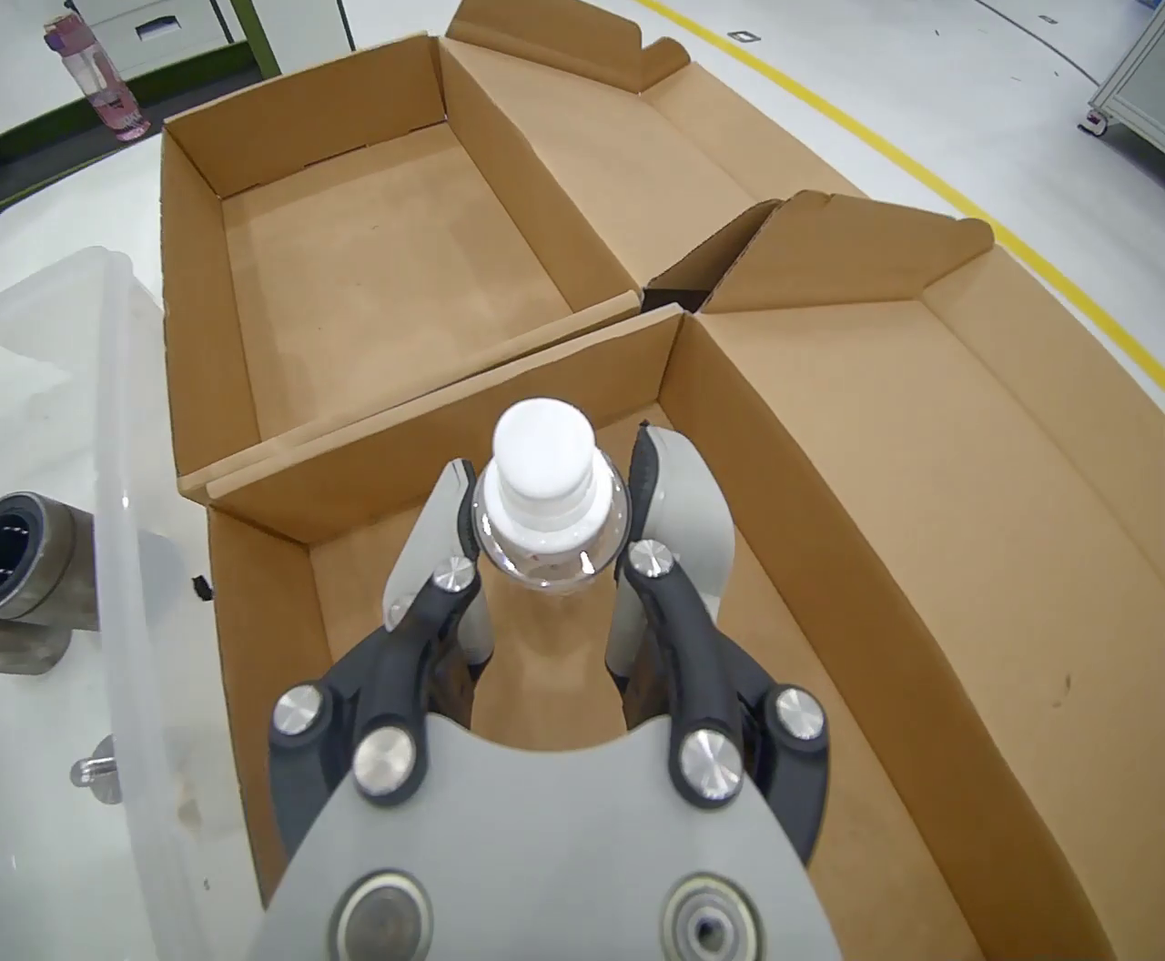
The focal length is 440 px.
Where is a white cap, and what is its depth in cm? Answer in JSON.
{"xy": [548, 479], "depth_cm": 8.2}
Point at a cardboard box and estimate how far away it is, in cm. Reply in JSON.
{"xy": [932, 459], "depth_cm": 18.8}
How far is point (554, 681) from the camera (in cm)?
19.7
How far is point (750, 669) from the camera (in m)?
0.077
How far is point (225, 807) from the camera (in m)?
0.119
